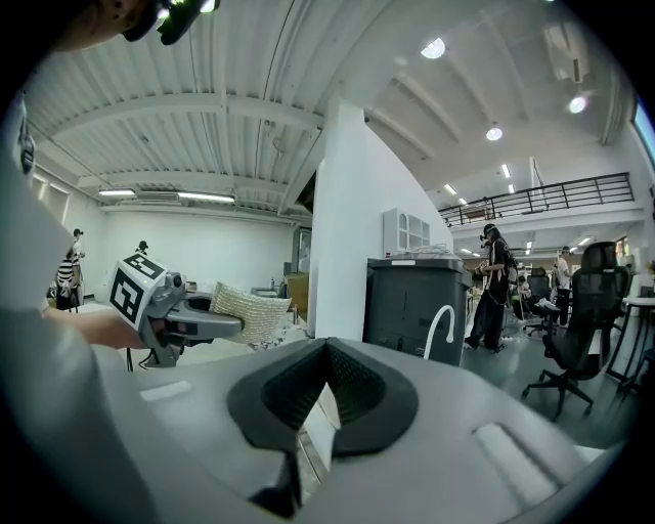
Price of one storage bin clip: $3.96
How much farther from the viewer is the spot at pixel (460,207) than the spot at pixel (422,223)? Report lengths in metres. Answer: ~1.85 m
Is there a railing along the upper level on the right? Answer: Yes
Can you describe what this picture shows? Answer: A fisheye view from a gripper shows a large white indoor space with a second gripper bearing a black-and-white marker on the left, a dark grey bin in the middle, and people and black office chairs on the right.
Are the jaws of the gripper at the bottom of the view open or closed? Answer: Partly open
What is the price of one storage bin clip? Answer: $3.96
